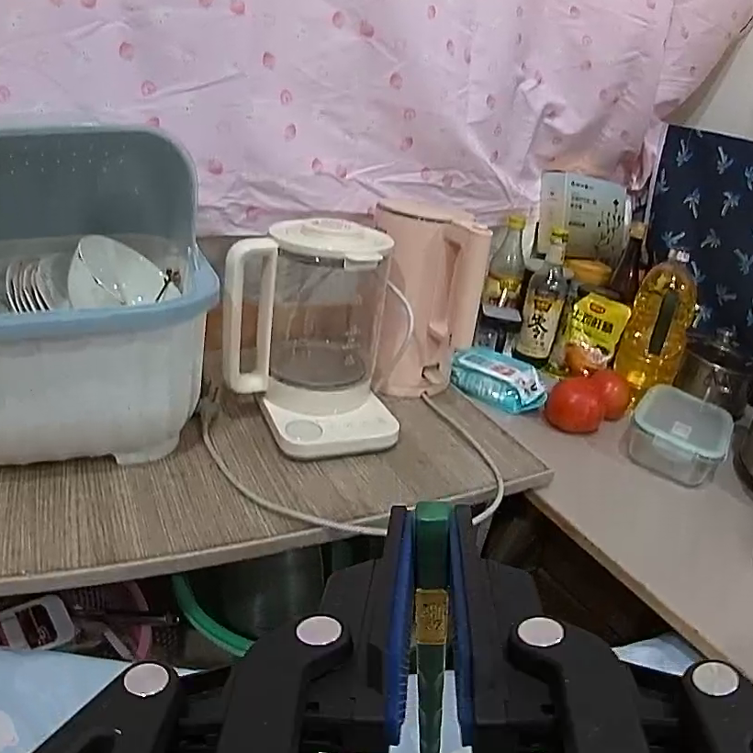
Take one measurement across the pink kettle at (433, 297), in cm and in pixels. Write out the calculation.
Actual size ≈ 24.9 cm
Endpoints: (432, 392), (434, 207)
Size in the image = sqrt((434 - 432)^2 + (392 - 207)^2) = 185 px
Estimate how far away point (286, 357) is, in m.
0.613
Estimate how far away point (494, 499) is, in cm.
60.5
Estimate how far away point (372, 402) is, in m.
0.675
